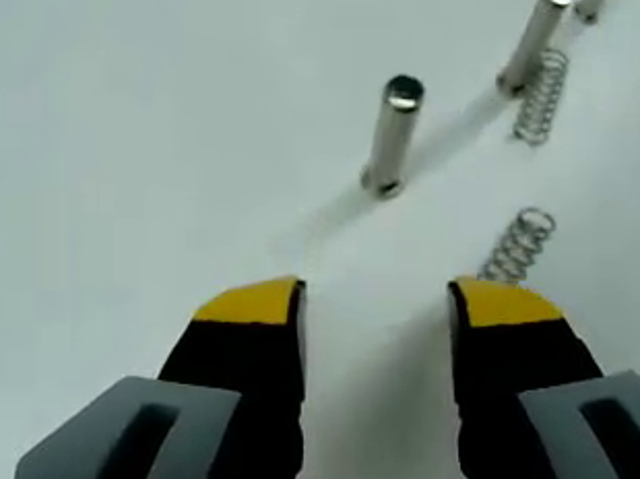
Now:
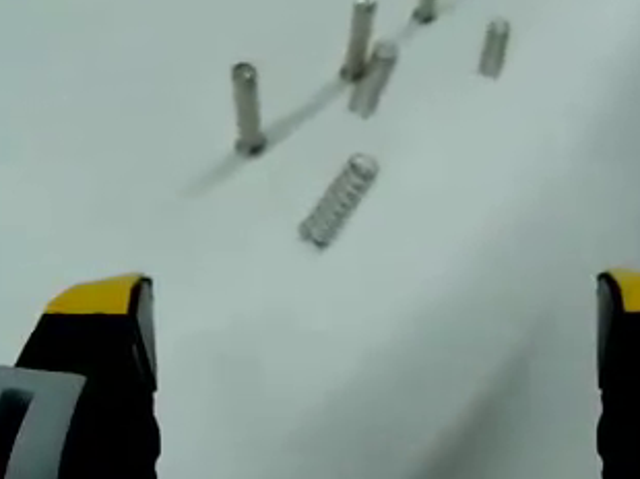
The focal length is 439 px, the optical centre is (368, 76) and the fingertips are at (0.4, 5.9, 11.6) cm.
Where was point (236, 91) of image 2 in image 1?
[383, 114]
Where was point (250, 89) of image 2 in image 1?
[402, 119]
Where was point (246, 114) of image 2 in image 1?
[389, 144]
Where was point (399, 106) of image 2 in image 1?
[574, 130]
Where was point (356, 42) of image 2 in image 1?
[529, 47]
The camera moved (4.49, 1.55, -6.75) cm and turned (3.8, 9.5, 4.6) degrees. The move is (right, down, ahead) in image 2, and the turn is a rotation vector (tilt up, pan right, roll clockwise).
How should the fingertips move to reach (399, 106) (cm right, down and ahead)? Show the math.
Same point in image 1: (574, 130)
Lens distortion: too large to triangulate
Depth by eye ≈ 26.3 cm
Right of the camera = (x − centre x) × depth / focal length = (399 − 368) × 26.3 / 439 = 1.9 cm
Down from the camera = (y − centre y) × depth / focal length = (106 − 76) × 26.3 / 439 = 1.8 cm
From the fingertips = (right, down, depth) − fingertips = (1.9, 1.8, 26.3) − (0.4, 5.9, 11.6) = (1.5, -4.1, 14.7) cm
Between the fingers? no
